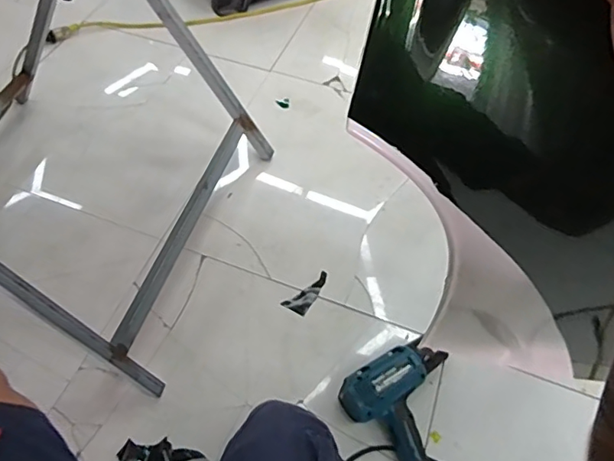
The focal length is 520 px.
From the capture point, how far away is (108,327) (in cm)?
96.0

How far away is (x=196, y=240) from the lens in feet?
3.530

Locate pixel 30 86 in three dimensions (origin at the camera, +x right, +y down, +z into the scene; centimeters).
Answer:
(-71.9, -37.3, 129.3)

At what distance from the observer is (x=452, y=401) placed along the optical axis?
2.975 feet

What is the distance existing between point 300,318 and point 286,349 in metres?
0.069

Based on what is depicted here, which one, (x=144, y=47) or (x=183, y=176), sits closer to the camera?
(x=183, y=176)

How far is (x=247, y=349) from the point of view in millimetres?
945

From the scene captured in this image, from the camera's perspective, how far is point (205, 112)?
4.203ft

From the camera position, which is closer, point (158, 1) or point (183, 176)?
point (158, 1)

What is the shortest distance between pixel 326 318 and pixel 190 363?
0.268 metres

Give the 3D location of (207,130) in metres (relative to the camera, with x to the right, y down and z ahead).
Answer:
(-0.240, -0.240, 1.224)

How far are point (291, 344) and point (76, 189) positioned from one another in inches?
23.00

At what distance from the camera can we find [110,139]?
121.4 centimetres

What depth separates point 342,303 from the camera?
102.1 centimetres

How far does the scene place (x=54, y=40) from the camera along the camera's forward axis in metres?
1.422

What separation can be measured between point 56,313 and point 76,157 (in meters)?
0.567

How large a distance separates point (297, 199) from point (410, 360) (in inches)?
16.77

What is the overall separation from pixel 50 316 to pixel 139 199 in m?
0.424

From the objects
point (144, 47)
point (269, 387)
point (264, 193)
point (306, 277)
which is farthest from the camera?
point (144, 47)

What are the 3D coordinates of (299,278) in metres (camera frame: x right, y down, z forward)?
(-0.017, 0.096, 1.035)

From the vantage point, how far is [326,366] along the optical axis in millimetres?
943

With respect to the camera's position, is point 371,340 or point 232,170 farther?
point 232,170

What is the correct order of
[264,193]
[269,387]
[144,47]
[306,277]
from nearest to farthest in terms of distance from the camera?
[269,387], [306,277], [264,193], [144,47]
